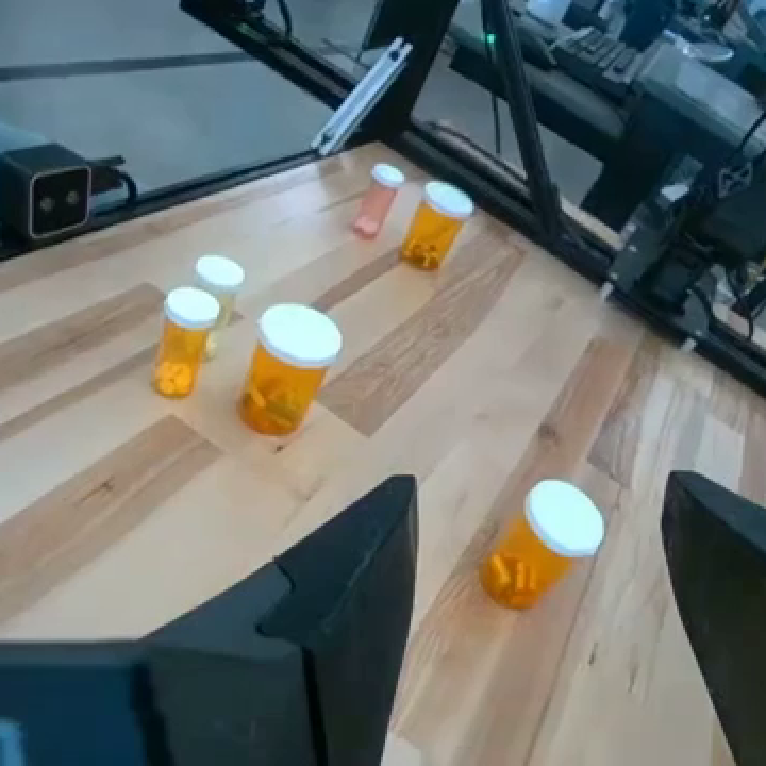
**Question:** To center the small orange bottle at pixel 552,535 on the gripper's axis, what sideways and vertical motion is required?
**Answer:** Go 27 mm to the right and 140 mm down.

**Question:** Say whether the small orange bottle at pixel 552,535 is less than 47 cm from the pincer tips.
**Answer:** Yes

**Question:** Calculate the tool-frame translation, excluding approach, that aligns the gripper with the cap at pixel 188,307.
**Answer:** To center the cap at pixel 188,307 on the tool axis, the gripper moves 162 mm to the left and 30 mm down.

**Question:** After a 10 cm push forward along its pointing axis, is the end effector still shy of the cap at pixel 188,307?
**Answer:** Yes

